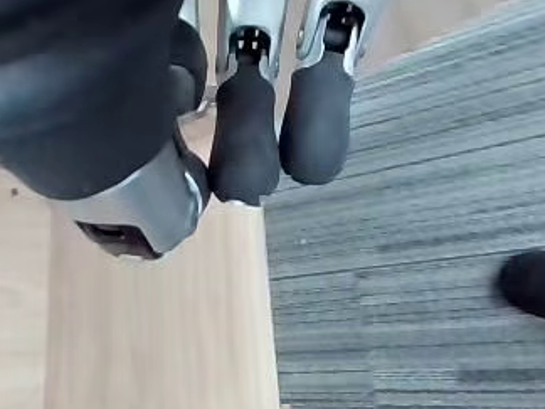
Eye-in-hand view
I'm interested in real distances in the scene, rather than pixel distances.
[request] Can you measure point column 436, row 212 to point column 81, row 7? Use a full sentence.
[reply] The distance of point column 436, row 212 from point column 81, row 7 is about 65.8 cm.
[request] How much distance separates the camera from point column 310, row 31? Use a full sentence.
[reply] The distance between the camera and point column 310, row 31 comes out to 13.3 cm.
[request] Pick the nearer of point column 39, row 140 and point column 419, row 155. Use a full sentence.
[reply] Point column 39, row 140 and point column 419, row 155 differ in depth, and the closer of them is point column 39, row 140.
